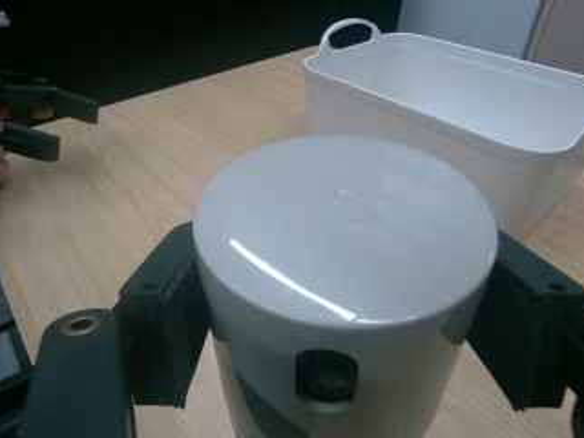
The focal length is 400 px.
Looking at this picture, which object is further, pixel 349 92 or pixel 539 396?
pixel 349 92

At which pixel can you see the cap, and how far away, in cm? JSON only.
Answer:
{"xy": [344, 239], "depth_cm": 6.9}

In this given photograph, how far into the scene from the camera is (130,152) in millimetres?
453

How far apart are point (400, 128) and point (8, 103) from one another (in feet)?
1.169

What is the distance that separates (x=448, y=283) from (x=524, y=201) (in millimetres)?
264

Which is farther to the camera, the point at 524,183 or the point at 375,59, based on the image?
the point at 375,59

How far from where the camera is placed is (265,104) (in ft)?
1.778

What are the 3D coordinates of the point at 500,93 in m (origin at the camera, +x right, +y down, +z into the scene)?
(0.220, -0.132, 0.413)

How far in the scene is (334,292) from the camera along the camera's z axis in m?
0.061

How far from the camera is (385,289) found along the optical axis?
0.202 feet

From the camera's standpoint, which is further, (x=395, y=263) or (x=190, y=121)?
(x=190, y=121)

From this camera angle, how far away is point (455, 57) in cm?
43.6

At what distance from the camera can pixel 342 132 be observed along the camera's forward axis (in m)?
0.382

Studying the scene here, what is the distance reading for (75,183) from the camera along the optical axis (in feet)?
1.337

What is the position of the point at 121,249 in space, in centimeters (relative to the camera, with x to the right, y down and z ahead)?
(-14.1, 2.5, 33.0)

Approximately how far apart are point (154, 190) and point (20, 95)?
0.149 m

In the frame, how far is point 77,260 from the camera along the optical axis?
0.322 metres

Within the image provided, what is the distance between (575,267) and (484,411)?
0.508ft
